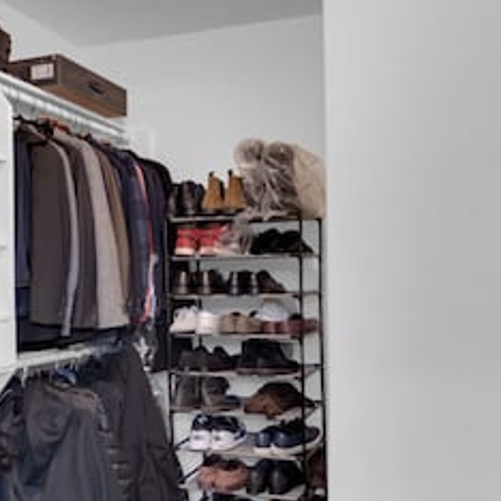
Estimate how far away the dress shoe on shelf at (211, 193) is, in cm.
231.6
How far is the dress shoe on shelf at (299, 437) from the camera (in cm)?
225.0
